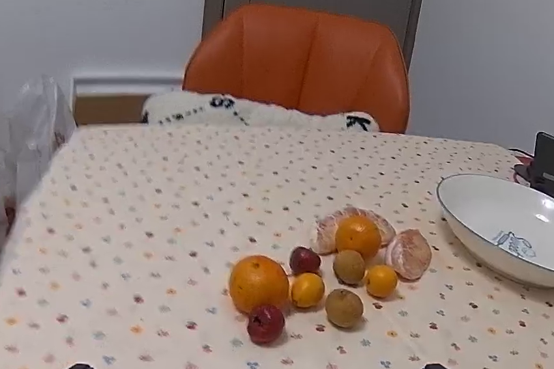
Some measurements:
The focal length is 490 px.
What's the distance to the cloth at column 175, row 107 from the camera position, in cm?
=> 92.1 centimeters
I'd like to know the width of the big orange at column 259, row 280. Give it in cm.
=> 4.0 centimeters
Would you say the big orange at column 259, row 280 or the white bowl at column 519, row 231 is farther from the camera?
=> the white bowl
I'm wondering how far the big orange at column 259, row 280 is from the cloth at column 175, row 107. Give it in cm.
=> 69.6 centimeters
